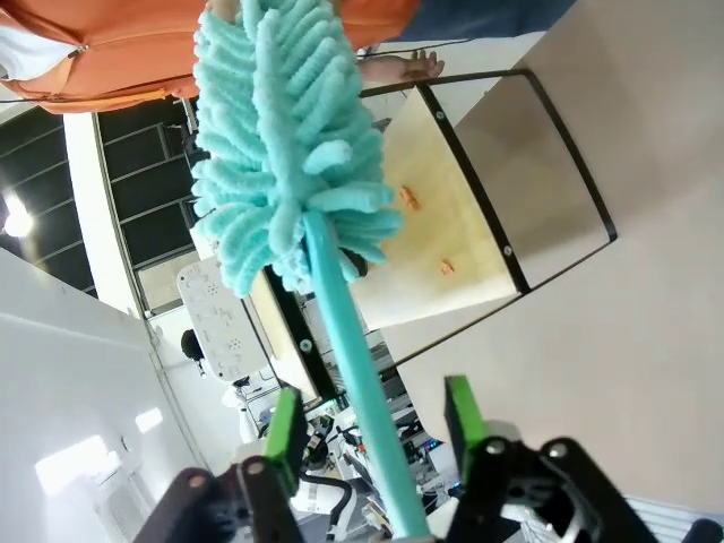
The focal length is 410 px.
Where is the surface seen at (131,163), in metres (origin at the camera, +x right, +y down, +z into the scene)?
(-3.448, -1.744, 5.240)

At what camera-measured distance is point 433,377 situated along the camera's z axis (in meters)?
0.915

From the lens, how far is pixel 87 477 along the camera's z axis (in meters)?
2.013

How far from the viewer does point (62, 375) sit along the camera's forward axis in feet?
7.746

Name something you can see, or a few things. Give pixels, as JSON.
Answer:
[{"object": "duster handle", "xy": [341, 307]}]

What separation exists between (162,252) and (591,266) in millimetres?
6088

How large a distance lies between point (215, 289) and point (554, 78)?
42.8 centimetres

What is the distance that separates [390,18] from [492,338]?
522mm

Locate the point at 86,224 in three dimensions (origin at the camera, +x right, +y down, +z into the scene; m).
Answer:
(-3.928, -0.790, 4.832)

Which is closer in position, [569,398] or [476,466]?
[476,466]

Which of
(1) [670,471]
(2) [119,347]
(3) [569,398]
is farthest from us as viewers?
(2) [119,347]

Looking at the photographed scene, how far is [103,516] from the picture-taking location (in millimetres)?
1920

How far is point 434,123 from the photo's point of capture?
0.323m

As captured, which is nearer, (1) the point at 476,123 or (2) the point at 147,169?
(1) the point at 476,123

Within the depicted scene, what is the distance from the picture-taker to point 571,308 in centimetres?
46.2

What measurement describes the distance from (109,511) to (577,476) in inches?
118.20

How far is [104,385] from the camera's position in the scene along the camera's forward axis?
3104 mm

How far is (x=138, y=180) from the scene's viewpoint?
17.417ft
